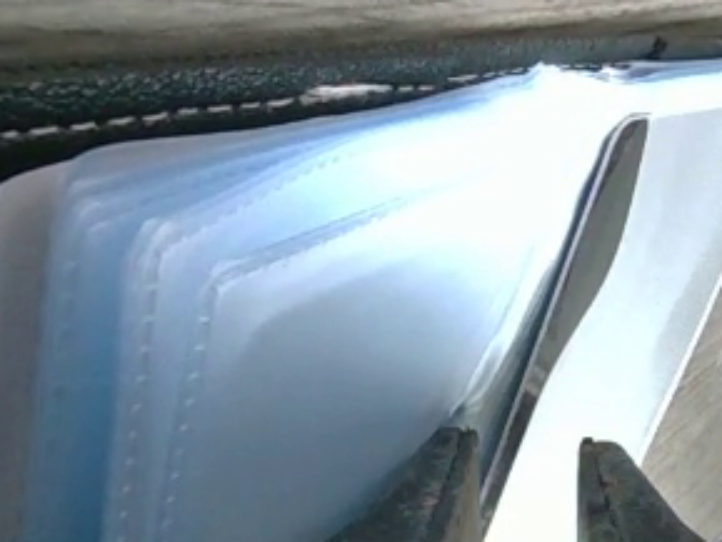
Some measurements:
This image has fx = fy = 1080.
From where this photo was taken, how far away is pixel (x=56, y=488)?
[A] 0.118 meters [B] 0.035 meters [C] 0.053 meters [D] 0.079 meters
[D] 0.079 meters
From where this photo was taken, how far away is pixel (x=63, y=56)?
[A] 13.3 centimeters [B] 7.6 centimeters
[B] 7.6 centimeters
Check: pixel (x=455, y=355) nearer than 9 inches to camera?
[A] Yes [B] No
[A] Yes
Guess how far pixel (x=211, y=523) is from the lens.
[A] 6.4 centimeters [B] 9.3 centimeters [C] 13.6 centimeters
[B] 9.3 centimeters
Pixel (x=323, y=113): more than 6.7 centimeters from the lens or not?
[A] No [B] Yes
[B] Yes
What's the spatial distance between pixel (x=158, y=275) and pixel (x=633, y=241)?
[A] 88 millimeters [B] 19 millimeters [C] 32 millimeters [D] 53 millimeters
[A] 88 millimeters
